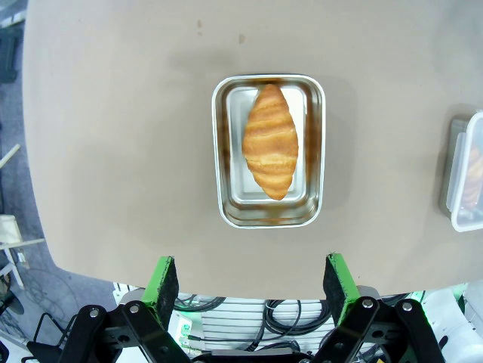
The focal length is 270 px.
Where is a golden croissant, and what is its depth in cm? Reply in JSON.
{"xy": [270, 144], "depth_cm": 31.2}
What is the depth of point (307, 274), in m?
0.432
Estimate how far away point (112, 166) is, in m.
0.379
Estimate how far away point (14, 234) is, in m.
1.337
